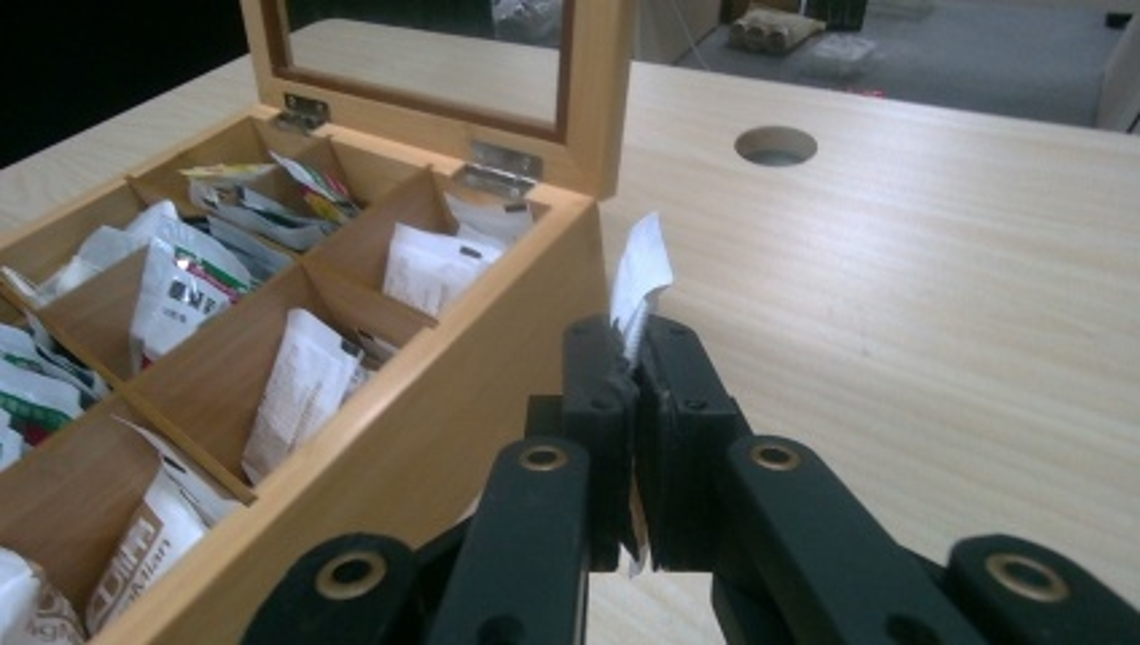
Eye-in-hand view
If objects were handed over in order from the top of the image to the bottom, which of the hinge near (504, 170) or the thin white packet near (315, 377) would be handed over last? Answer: the thin white packet
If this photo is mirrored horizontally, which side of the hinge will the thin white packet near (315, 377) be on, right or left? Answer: right
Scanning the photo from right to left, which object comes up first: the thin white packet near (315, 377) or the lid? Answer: the lid
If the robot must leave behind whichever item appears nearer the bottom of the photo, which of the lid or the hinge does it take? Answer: the lid
